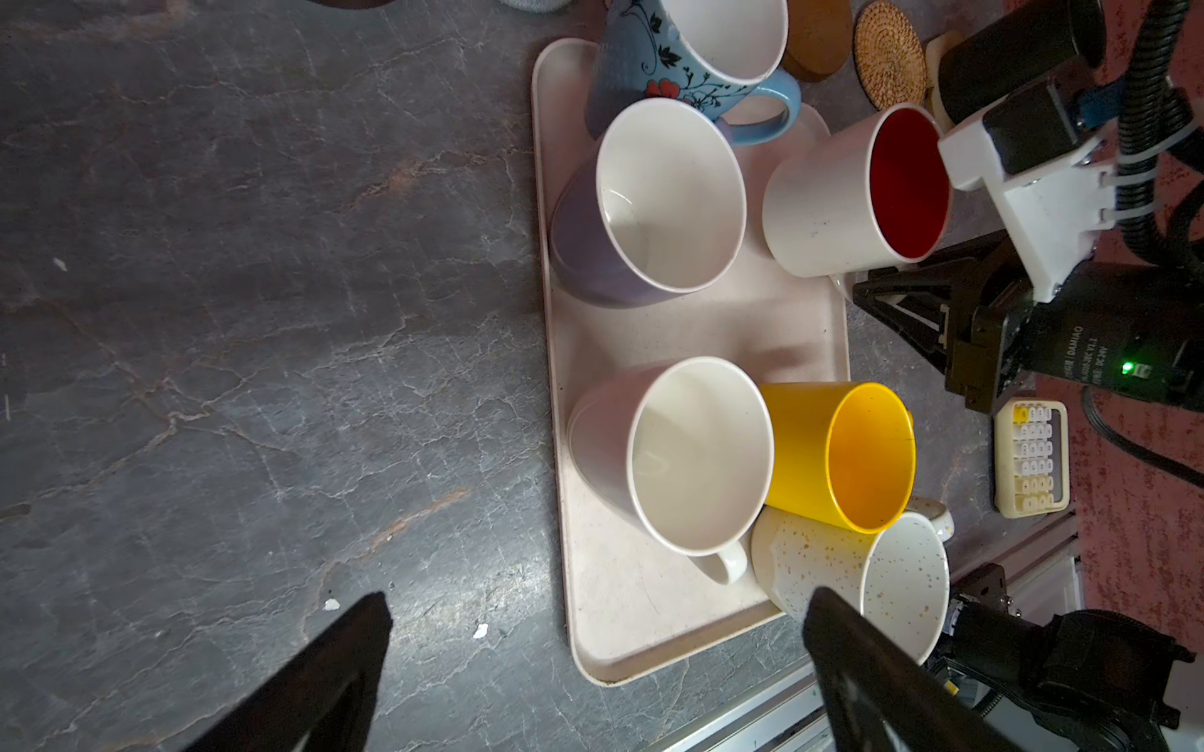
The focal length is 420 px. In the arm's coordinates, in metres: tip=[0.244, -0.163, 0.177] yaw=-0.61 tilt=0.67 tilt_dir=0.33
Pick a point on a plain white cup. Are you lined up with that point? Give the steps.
Plain white cup: pixel (696, 408)
Going straight down, the gripper lands at: (475, 483)
Offset right in the image ≈ 0.110 m
Offset up in the image ≈ 0.040 m
Image right, in the arm's axes = (cos(yaw), sin(yaw)) = (cos(-0.61), sin(-0.61)) = (0.820, -0.573)
Image up, in the arm's axes = (-sin(yaw), cos(yaw)) = (0.573, 0.820)
Move = offset right * image right + offset up * image up = 0.110 * (0.820, -0.573) + 0.040 * (0.573, 0.820) = (0.113, -0.030) m
New position = tip + move = (0.244, -0.163) + (0.113, -0.030) = (0.357, -0.193) m
Distance to move = sqrt(0.113^2 + (-0.030)^2) = 0.117 m
Lined up (within 0.02 m)? 0.117 >= 0.02, so no
